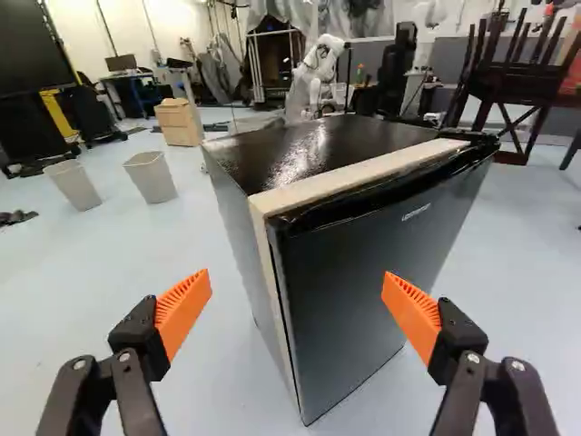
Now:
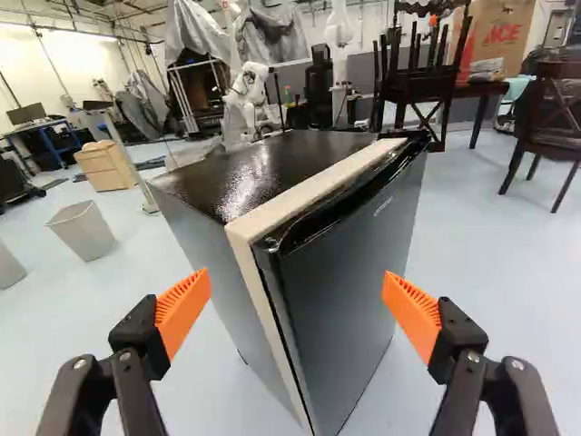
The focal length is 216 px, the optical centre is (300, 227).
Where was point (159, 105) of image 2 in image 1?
[233, 71]
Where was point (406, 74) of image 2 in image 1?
[501, 67]
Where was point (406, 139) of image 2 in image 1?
[468, 143]
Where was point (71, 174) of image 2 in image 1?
[149, 125]
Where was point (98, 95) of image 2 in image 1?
[182, 54]
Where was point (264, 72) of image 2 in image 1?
[339, 46]
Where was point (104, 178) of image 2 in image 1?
[175, 133]
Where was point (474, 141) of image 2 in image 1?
[567, 161]
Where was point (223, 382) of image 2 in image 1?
[234, 336]
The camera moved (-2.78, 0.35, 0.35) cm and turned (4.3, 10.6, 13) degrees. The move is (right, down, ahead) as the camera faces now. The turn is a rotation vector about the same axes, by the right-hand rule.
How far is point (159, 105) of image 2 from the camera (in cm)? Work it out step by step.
In image 1: (233, 71)
Lens distortion: small
Without the rotation = (233, 71) rotated by (-4.3, -10.6, -13) degrees = (157, 105)
Disparity in x = 157 - 159 = -2 px, too small to triangulate
Estimated depth ~ 635.5 cm
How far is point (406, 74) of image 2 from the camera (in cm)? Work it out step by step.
In image 1: (501, 67)
Lens distortion: too large to triangulate
Estimated depth ~ 162.7 cm
